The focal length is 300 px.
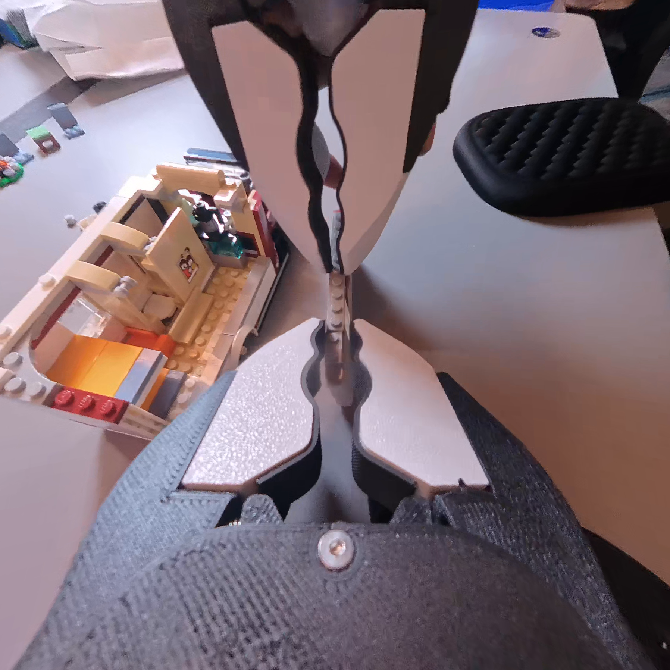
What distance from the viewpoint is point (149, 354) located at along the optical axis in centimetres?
12.7

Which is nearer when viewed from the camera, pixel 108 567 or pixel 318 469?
pixel 108 567

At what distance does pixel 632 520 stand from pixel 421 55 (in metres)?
0.201

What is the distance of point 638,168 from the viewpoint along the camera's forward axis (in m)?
0.223

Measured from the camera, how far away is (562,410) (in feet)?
0.513

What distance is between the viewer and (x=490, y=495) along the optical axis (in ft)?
0.200

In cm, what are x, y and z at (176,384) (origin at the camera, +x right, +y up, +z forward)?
(-7.6, -2.4, 14.4)

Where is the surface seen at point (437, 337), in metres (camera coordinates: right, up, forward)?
(0.062, -0.002, 0.181)

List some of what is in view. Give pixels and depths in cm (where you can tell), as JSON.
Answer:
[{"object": "pale bench", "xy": [503, 295], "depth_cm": 19.5}, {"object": "black chair seat", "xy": [577, 156], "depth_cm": 23.5}, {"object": "open-topped brick-built vehicle", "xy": [135, 295]}]

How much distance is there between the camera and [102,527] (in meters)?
0.055

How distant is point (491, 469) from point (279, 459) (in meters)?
0.047

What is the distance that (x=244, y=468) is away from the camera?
0.216 ft

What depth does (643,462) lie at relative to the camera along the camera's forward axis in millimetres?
142

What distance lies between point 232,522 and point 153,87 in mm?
472

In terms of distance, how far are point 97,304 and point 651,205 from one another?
37.5 cm

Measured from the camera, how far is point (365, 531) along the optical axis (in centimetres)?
5.1

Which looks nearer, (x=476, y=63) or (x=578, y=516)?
(x=578, y=516)

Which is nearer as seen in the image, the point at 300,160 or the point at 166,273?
the point at 300,160
